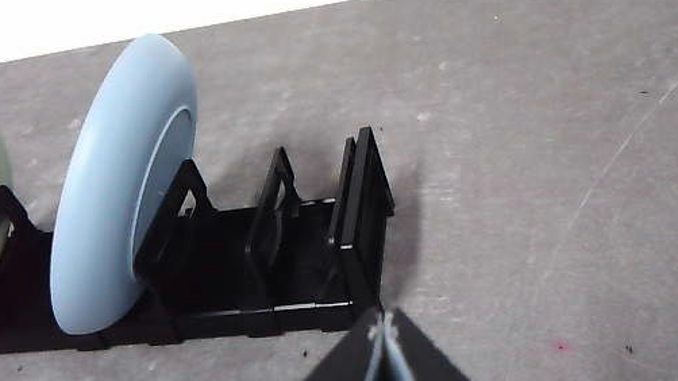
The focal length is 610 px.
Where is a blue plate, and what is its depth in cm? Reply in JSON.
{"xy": [122, 199], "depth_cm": 33.0}
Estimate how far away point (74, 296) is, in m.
0.334
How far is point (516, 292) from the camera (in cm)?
39.2
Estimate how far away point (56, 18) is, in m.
0.837
